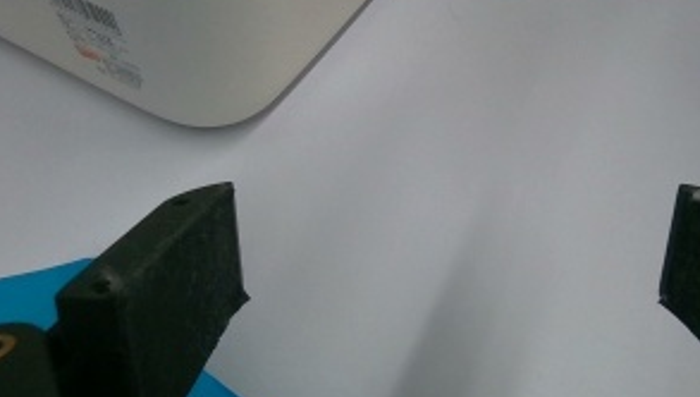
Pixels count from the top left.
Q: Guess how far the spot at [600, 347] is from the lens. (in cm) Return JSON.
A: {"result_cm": 18.0}
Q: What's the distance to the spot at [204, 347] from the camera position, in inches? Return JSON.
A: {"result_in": 3.4}
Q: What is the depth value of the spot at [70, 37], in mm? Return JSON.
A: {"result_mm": 178}
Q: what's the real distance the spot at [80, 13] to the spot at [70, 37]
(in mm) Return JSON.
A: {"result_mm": 19}
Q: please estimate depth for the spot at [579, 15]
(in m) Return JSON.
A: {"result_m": 0.268}
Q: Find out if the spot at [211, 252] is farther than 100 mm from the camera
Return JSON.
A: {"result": false}
